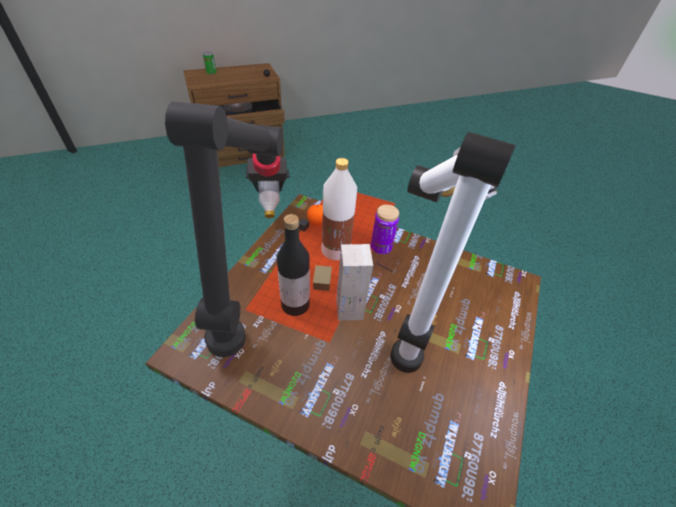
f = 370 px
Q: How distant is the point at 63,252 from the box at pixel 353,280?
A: 200.6 cm
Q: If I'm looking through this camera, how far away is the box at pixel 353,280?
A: 84.7 cm
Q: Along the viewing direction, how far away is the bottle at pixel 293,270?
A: 83.4 cm
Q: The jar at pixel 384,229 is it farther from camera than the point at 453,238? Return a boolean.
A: true
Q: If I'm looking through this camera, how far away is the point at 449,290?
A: 105.2 cm
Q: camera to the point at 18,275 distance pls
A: 196.2 cm
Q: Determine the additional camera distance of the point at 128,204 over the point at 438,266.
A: 175.9 cm
